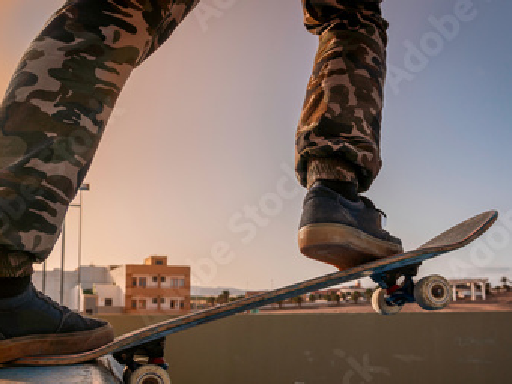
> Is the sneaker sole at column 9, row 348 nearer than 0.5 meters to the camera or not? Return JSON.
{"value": false}
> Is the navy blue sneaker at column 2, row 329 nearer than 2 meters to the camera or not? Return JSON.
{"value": true}
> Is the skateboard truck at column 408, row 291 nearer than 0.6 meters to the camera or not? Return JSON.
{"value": false}
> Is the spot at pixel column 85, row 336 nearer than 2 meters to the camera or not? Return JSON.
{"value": true}
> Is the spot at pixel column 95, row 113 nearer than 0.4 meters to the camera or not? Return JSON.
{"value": false}
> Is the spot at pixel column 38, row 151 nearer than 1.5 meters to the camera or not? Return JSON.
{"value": true}
